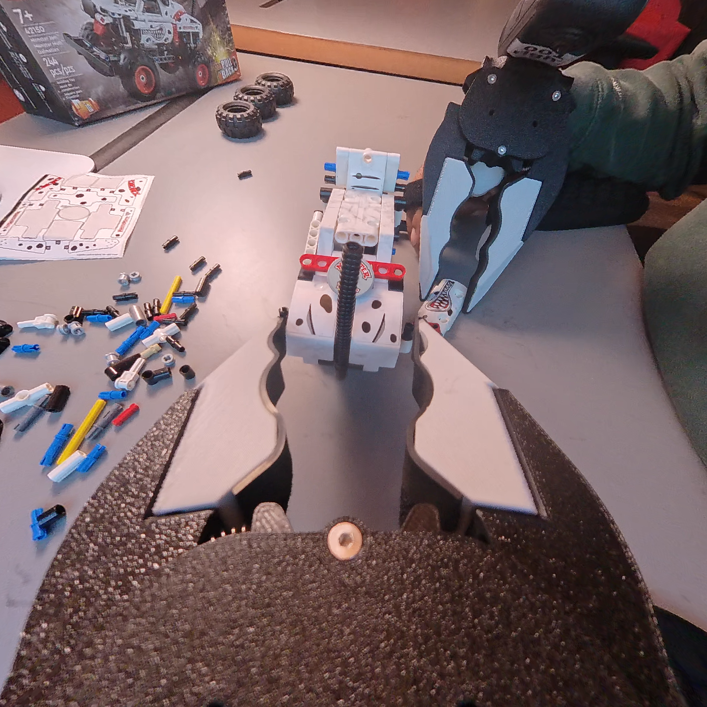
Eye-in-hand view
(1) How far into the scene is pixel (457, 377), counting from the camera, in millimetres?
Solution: About 98 mm.
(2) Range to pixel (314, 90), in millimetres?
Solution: About 486 mm.
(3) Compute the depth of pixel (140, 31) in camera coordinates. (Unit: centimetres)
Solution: Depth: 37.0 cm.
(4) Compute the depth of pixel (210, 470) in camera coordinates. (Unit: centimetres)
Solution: Somewhere near 6.8 cm.
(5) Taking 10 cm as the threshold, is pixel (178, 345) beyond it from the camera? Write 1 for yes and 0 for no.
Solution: 1
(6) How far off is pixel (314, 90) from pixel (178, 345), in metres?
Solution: Roughly 0.511 m in a straight line.
